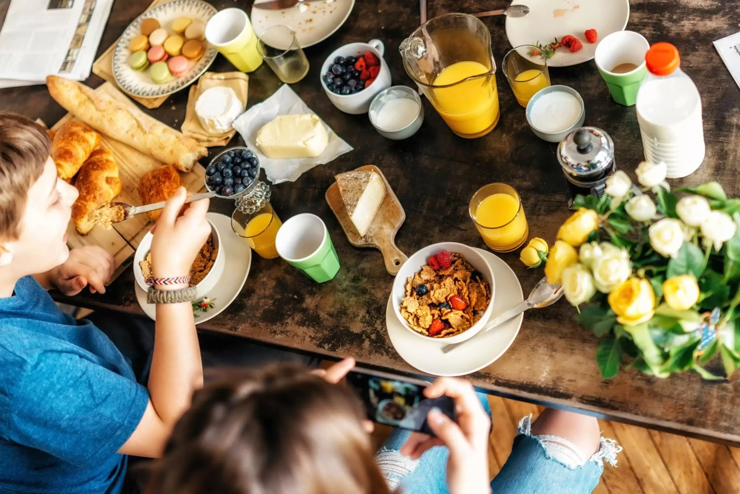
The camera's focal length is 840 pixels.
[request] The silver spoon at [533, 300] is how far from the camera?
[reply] 1.33 meters
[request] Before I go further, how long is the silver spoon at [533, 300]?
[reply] 0.21 meters
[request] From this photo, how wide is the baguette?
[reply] 0.07 meters
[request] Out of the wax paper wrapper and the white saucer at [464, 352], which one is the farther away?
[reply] The wax paper wrapper
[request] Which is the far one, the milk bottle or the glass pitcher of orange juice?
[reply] The glass pitcher of orange juice
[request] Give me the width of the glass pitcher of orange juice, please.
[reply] 0.14 meters
